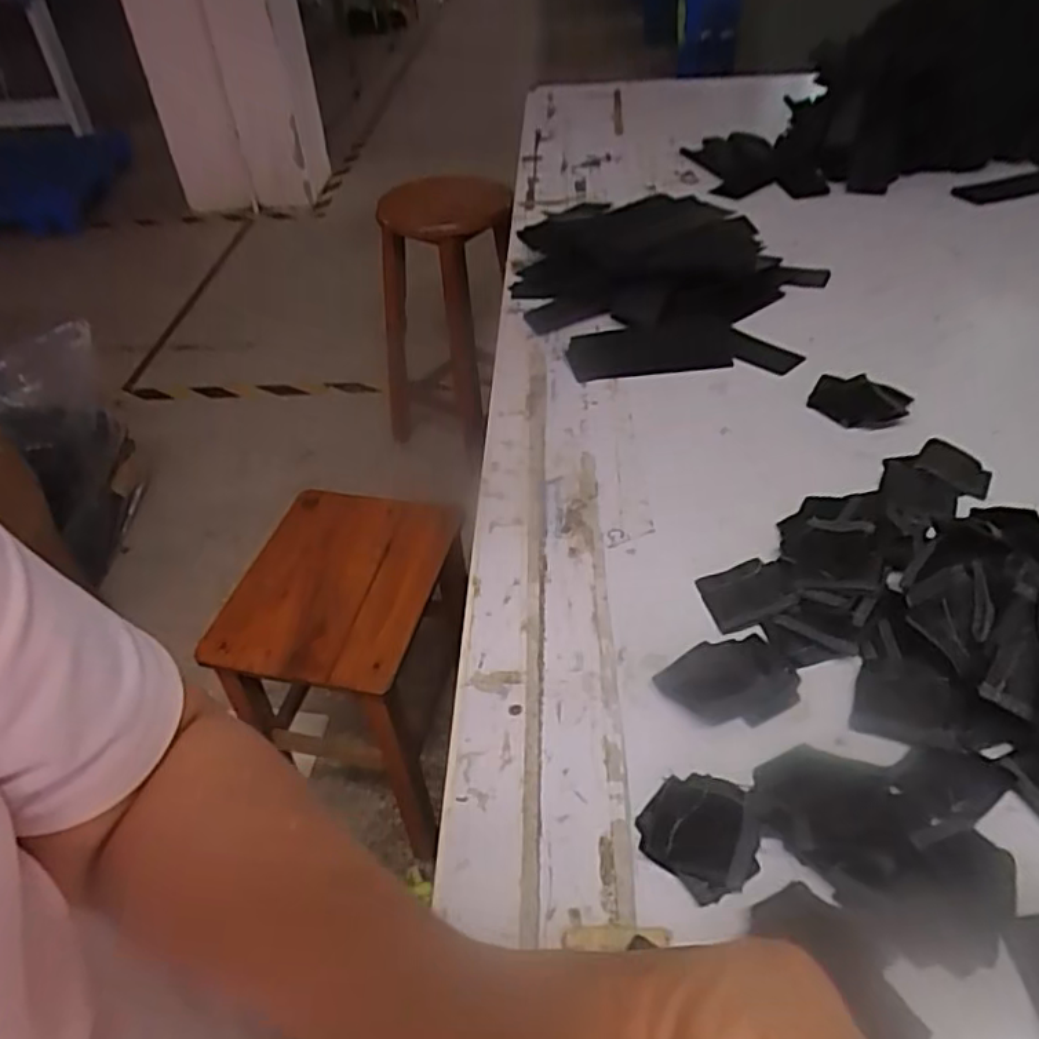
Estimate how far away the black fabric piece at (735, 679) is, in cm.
46.1
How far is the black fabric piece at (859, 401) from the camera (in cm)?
67.6
